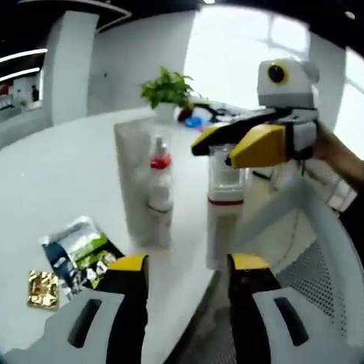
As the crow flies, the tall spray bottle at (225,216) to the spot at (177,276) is 144mm.
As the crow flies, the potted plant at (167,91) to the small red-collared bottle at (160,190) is 851mm.
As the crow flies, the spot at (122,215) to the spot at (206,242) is 160mm.
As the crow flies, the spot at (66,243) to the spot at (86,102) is 2997mm.
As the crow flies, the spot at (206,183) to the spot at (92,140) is 498mm.
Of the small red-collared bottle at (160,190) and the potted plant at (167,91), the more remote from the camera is the potted plant.
